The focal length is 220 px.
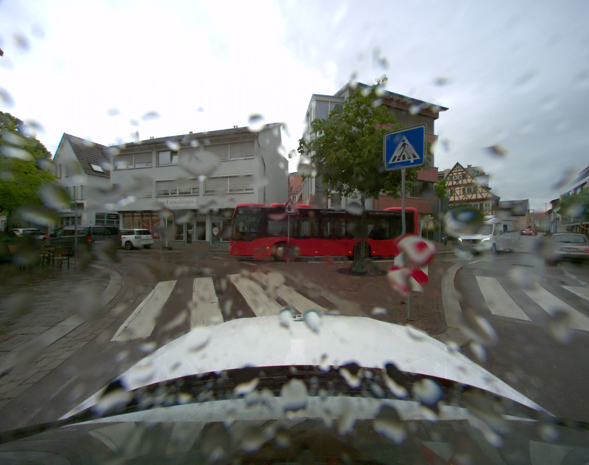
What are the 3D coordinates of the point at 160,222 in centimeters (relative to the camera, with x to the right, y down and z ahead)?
(-1299, -77, 2080)

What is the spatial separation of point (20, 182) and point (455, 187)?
50.1m

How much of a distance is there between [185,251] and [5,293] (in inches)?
444

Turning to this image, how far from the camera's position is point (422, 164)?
4.29 meters

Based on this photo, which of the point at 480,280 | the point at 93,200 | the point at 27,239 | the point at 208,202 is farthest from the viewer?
the point at 93,200

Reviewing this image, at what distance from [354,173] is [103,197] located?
2903 centimetres

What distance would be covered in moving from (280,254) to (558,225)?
69.7m

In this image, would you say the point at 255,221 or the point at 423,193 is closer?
the point at 255,221

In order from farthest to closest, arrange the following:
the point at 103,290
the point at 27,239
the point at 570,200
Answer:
1. the point at 570,200
2. the point at 27,239
3. the point at 103,290

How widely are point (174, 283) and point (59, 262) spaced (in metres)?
7.37

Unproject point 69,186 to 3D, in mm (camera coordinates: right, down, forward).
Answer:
(-24614, -4691, 23710)

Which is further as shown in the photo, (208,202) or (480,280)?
(208,202)

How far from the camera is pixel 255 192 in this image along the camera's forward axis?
686 inches

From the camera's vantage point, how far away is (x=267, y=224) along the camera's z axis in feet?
37.7

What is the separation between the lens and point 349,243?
12.1 metres

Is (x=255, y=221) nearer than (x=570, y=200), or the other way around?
(x=255, y=221)

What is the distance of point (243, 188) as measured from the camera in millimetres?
17837

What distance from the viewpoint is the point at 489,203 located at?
117 feet

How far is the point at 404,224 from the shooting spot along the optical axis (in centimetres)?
1271

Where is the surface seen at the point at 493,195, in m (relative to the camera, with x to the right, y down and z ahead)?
(30.97, -5.52, 34.95)

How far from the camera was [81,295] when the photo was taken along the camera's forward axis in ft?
17.2

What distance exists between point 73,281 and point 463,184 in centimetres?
4803

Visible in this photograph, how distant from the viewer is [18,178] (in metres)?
10.2
